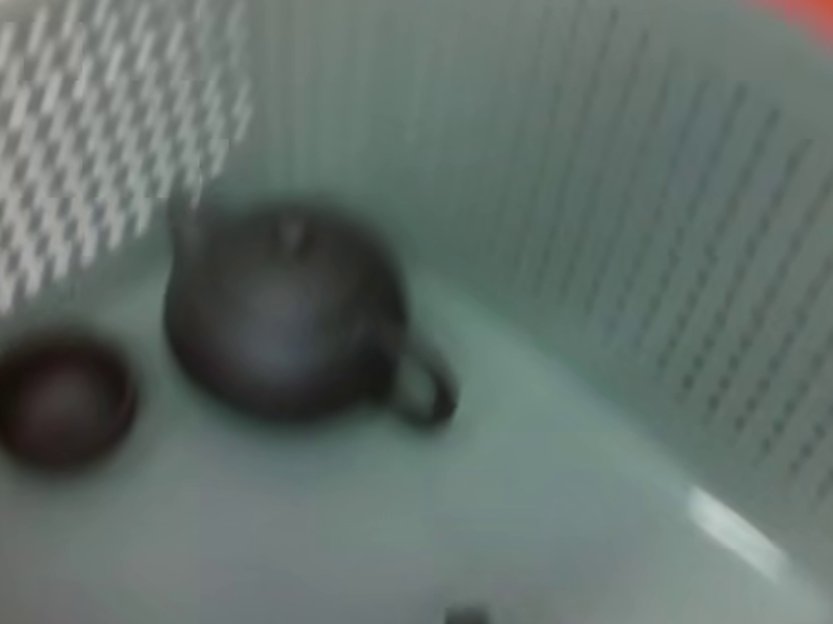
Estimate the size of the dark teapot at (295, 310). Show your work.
Real size ≈ 8.1 cm
Edge pixels: (163, 306), (409, 315)
Apparent size = √((409 - 163)² + (315 - 306)²) = 246 px
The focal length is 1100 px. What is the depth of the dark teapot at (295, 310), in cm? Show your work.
Distance from the camera = focal length × real size / apparent size = 1100 × 8.1 / 246 = 36.2 cm
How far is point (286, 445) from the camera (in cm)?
37.2
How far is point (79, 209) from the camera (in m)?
0.360
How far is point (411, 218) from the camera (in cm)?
40.9
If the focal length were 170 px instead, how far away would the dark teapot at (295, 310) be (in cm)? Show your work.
Distance from the camera = focal length × real size / apparent size = 170 × 8.1 / 246 = 5.6 cm
